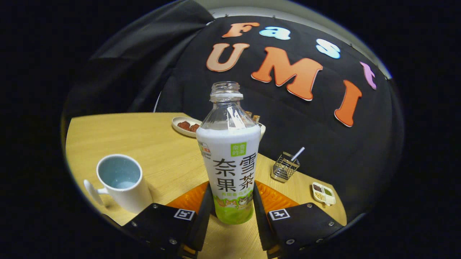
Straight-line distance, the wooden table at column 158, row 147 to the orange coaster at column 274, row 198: 30.8 cm.
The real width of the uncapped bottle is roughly 4.7 cm.
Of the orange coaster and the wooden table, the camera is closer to the orange coaster.
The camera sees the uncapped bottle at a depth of 8.8 cm.
